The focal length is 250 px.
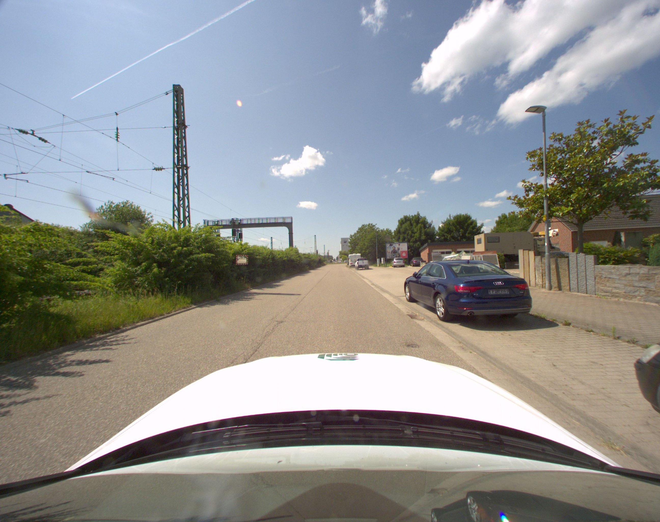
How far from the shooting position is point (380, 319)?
634 cm

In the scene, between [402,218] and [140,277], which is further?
[402,218]

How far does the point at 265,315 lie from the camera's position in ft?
22.8

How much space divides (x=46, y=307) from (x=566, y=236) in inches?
1342

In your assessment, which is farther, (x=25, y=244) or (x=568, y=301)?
(x=568, y=301)

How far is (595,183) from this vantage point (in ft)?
26.5

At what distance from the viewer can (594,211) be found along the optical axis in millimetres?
8291

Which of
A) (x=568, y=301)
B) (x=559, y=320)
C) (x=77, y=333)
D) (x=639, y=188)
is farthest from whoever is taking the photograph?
(x=639, y=188)

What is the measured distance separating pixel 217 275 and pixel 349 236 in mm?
50350

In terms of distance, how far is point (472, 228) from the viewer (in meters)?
42.6

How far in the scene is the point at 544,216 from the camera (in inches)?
345

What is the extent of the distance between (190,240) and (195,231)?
100 centimetres

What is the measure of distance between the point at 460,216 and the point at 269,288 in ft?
129

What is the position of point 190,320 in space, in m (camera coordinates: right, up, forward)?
(-3.76, -1.57, 6.43)

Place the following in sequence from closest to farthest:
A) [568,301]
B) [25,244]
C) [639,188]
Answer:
[25,244], [568,301], [639,188]

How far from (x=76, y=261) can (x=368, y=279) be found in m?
15.6

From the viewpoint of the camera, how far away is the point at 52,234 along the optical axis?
4.30 metres

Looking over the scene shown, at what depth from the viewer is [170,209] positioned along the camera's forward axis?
12.8m

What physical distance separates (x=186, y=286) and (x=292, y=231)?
1394 inches

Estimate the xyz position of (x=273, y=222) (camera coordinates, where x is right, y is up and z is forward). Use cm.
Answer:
(-1113, 651, 4465)

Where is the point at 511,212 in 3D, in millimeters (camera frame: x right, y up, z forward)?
(7229, 1887, 10063)

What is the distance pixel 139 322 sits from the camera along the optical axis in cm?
611

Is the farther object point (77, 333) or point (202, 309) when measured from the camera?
point (202, 309)
